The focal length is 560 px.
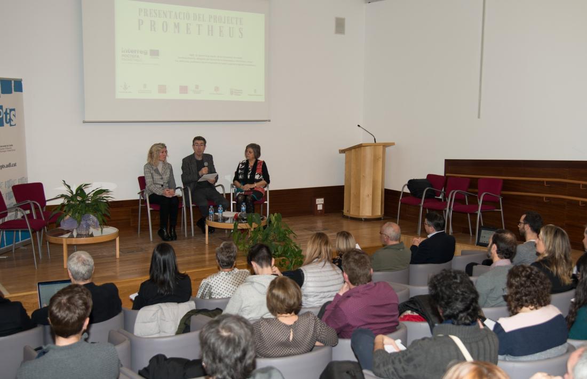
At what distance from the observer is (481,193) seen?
277 inches

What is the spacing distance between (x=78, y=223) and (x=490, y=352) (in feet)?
14.2

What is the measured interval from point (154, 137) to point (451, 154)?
13.4 feet

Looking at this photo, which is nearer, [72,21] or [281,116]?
[72,21]

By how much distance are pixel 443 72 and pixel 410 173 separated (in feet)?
5.16

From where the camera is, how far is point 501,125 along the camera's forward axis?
7152 millimetres

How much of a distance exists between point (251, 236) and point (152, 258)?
2065 millimetres

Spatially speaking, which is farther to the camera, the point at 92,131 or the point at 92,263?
the point at 92,131

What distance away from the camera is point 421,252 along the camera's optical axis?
16.0 ft

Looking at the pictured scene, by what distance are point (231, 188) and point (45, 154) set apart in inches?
90.8

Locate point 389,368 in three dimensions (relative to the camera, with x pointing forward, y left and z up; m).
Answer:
(2.29, -0.39, -0.73)

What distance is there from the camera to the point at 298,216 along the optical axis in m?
8.74

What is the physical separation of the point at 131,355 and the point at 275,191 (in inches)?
227

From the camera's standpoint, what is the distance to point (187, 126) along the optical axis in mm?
7719

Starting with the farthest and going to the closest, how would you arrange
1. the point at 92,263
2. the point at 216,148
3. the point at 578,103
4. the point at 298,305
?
the point at 216,148 > the point at 578,103 > the point at 92,263 > the point at 298,305

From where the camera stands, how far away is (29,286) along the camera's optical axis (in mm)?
4816

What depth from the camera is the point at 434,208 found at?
282 inches

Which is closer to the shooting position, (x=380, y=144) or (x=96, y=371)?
(x=96, y=371)

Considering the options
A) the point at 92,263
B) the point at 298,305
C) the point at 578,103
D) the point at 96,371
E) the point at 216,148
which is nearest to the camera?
the point at 96,371

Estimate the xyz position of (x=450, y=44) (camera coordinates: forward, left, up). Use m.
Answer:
(7.78, -2.17, 2.01)

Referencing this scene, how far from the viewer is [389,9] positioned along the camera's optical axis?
8.66 metres

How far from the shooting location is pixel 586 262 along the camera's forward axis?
10.6ft

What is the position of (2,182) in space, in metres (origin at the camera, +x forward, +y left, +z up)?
(6.12, 3.17, 0.07)
